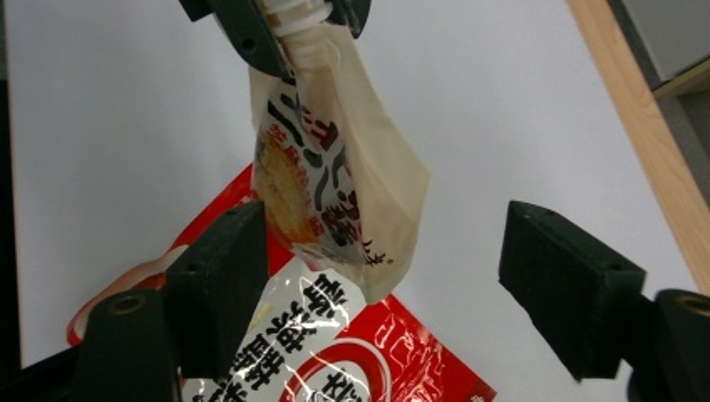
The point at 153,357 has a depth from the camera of 52 millimeters.
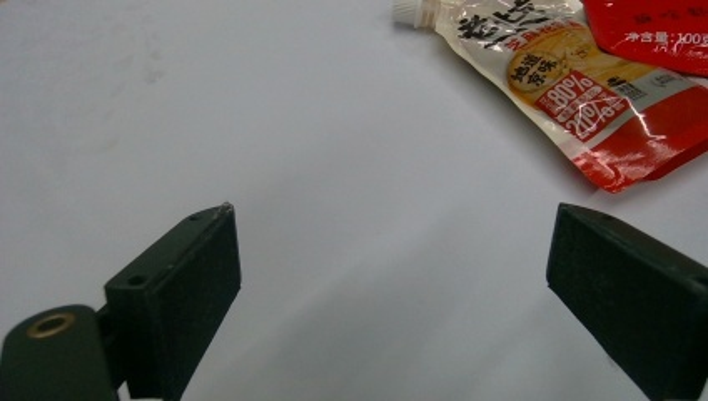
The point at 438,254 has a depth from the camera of 144 millimeters.
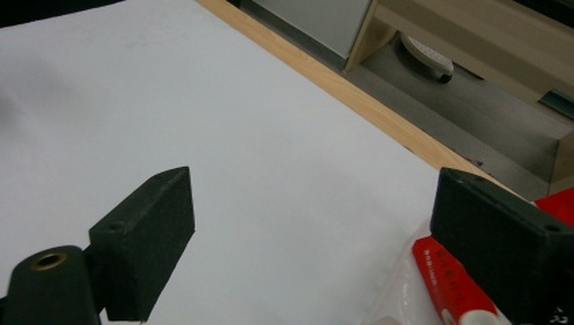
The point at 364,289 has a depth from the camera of 302 millimeters.
